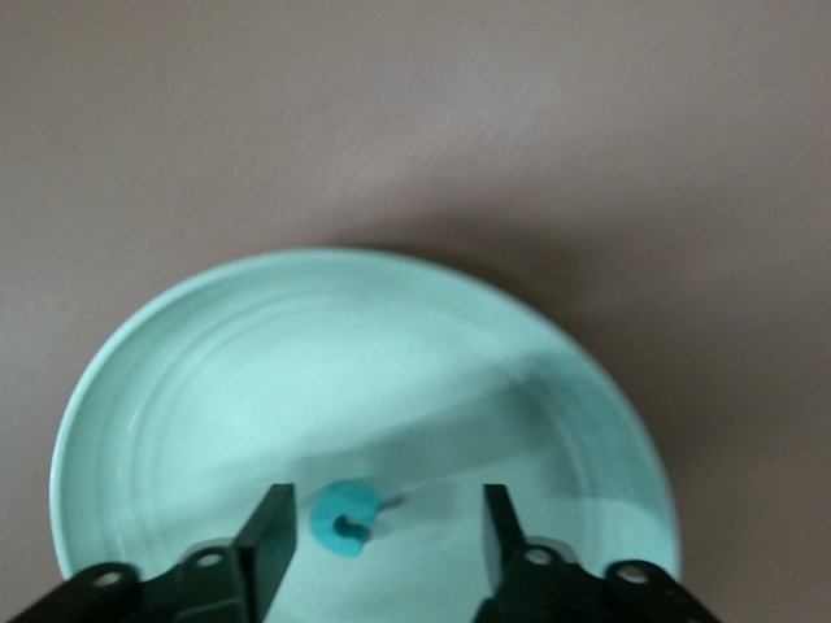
Operator: lateral/vertical alignment correction for the green plate located at column 309, row 369
a: right 2.4 cm; up 4.6 cm b: right 2.4 cm; down 4.6 cm c: left 2.4 cm; down 4.6 cm d: left 2.4 cm; up 4.6 cm
Robot: d: left 2.4 cm; up 4.6 cm
